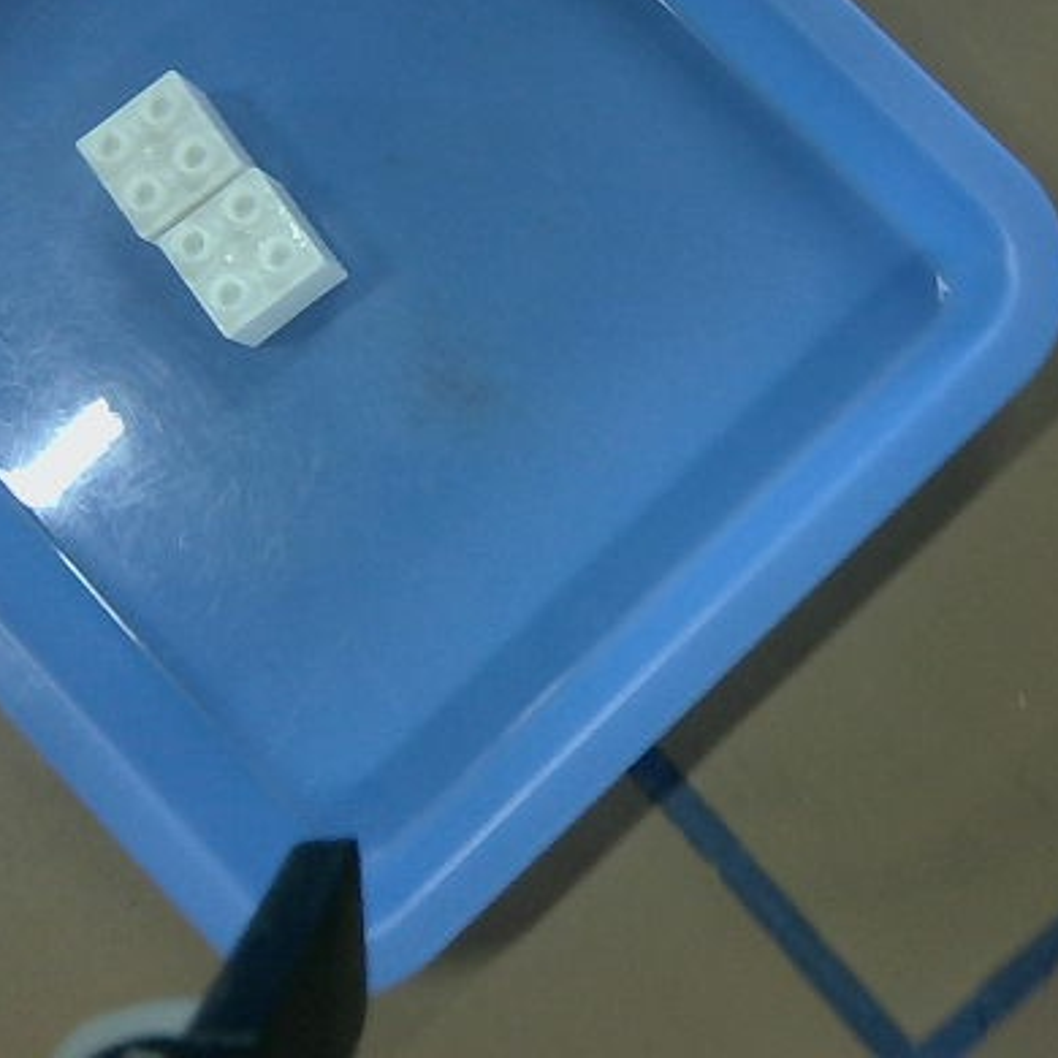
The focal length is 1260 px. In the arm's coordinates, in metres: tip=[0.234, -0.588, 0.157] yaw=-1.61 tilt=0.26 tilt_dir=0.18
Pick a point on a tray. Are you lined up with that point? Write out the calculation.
Tray: pixel (378, 576)
Going straight down, the gripper lands at: (734, 724)
Gap right in the image ≈ -0.092 m
Gap up in the image ≈ 0.039 m
Image right, in the arm's axes = (cos(yaw), sin(yaw)) = (cos(-1.61), sin(-1.61)) = (-0.039, -0.999)
Image up, in the arm's axes = (-sin(yaw), cos(yaw)) = (0.999, -0.039)
Move = gap right × image right + gap up × image up = -0.092 × (-0.039, -0.999) + 0.039 × (0.999, -0.039) = (0.043, 0.090) m
Goal = tip + move = (0.234, -0.588) + (0.043, 0.090) = (0.277, -0.498) m
Distance to move = √(0.043² + 0.090²) = 0.100 m
Lined up (within 0.02 m)? 0.100 ≥ 0.02, so no
